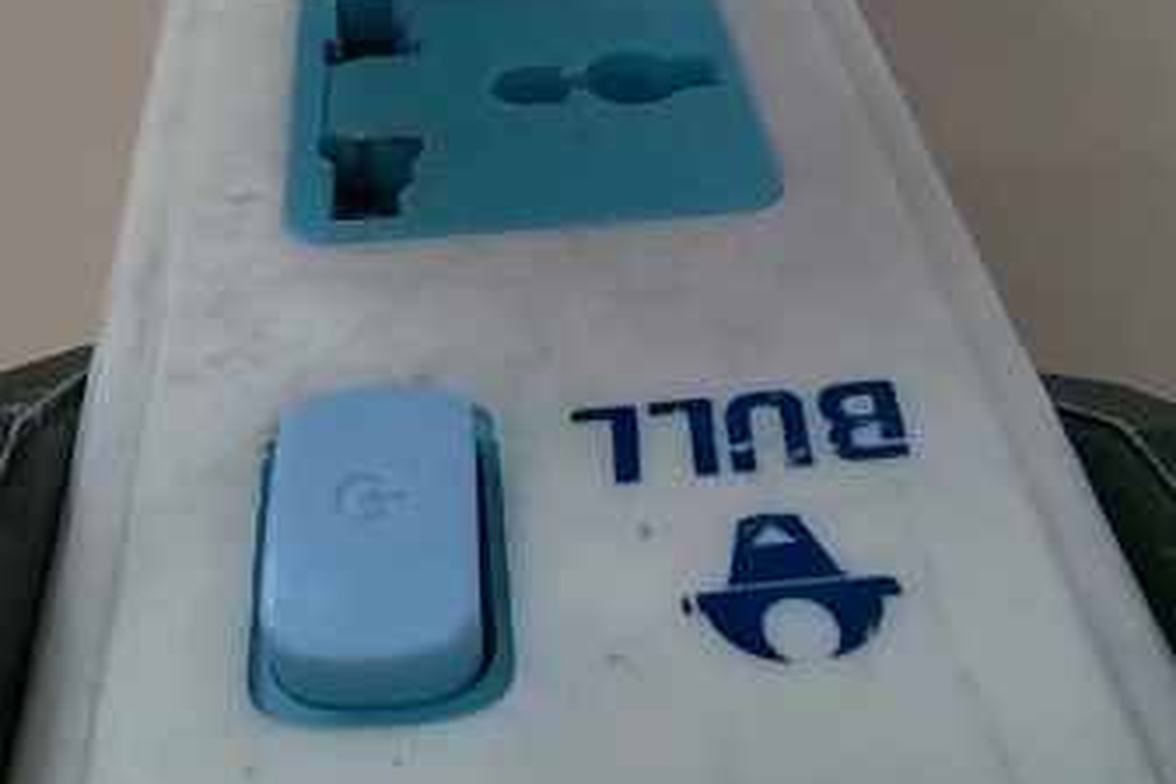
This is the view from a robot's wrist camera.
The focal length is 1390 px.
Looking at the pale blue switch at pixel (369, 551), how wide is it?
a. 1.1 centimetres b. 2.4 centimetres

a.

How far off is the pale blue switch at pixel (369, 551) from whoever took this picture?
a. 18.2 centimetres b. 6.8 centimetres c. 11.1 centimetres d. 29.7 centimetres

b.

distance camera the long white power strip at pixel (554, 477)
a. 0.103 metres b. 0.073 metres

b.

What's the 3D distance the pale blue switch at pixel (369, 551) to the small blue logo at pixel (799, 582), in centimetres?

2.1 centimetres.

